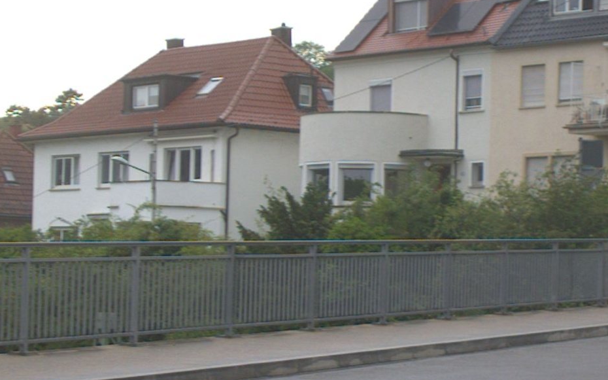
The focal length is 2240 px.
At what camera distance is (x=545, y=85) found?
2867 inches

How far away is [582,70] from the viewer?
235 ft

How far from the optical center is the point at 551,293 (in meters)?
37.3

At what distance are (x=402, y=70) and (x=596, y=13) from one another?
28.7 ft

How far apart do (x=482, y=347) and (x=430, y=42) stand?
4881 cm

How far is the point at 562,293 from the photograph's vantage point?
3775cm

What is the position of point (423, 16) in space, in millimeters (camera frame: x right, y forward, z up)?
(4175, 78868, 6049)

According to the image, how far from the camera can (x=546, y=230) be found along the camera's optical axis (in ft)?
147

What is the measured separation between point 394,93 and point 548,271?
4193 centimetres

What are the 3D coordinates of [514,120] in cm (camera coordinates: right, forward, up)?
(687, 7367, 226)

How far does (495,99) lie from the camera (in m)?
74.8

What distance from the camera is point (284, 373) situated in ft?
78.1

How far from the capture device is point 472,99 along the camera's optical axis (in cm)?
7538

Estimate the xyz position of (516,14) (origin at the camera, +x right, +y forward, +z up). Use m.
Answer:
(7.04, 74.97, 5.80)

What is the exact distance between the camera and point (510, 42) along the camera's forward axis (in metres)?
74.0
